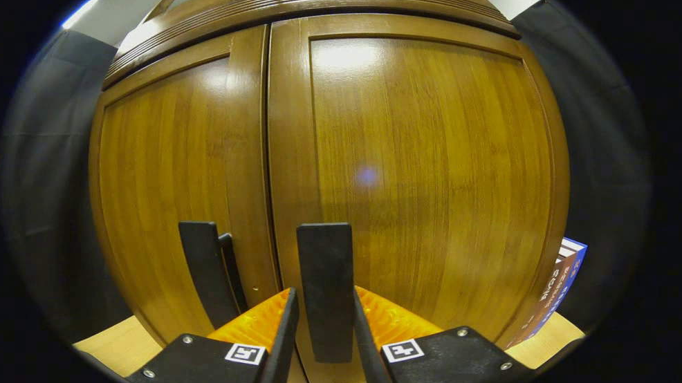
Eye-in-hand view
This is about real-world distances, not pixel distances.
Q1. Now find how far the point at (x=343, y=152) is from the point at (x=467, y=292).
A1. 179 millimetres.

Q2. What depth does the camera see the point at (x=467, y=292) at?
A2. 159 millimetres.

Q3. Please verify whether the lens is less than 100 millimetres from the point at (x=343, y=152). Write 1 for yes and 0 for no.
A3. 0

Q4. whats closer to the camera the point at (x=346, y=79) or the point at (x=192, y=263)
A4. The point at (x=192, y=263).

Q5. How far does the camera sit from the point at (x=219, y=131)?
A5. 147 millimetres.

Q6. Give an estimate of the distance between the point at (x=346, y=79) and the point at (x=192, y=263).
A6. 185 millimetres.

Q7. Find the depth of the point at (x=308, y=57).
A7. 140 millimetres.

